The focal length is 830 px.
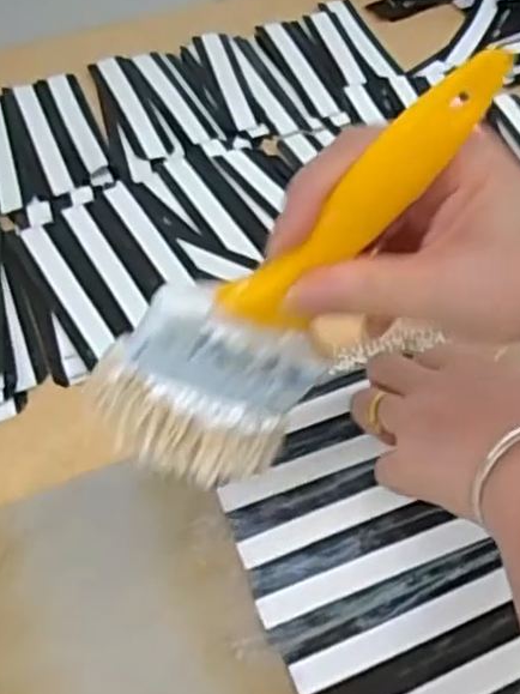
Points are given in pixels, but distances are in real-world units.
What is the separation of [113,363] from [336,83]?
42.6cm

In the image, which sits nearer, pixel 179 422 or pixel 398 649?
pixel 179 422

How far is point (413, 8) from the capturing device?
703mm

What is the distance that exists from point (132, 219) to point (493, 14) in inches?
14.73

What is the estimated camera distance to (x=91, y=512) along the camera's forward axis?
1.430 feet

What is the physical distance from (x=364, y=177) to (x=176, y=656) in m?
0.252

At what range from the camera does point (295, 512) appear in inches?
17.29

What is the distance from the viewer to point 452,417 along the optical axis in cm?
37.5

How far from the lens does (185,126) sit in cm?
62.2

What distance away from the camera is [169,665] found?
0.396m

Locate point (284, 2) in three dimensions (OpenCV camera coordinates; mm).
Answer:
(22, -315, 729)

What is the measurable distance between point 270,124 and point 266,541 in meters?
0.331

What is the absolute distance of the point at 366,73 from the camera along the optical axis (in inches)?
25.74

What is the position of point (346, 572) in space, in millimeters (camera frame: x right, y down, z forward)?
(44, 111, 422)

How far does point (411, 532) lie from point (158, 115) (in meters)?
0.371

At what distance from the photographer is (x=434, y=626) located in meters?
0.402

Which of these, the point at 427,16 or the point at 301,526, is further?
the point at 427,16

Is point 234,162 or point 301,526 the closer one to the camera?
point 301,526

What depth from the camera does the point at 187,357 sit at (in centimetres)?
29.8

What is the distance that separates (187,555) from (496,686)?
157mm

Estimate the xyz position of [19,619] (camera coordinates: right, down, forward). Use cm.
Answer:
(-11.2, 12.6, 40.9)

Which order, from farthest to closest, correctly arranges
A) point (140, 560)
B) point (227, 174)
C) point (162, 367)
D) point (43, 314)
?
point (227, 174), point (43, 314), point (140, 560), point (162, 367)

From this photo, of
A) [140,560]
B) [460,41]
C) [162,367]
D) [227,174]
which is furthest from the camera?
[460,41]
